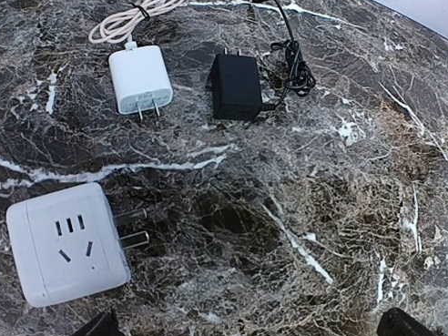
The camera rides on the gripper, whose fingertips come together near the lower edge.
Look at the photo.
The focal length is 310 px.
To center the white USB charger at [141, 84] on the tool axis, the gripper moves 7.8 cm left and 5.7 cm up.
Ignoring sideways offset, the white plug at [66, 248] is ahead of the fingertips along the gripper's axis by 4.4 cm.
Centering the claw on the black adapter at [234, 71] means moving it 1.3 cm left and 6.0 cm up.
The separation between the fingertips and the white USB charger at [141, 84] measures 18.0 cm.
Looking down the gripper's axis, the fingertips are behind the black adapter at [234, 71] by 18.6 cm.
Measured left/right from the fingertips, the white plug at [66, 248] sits 9.2 cm left.
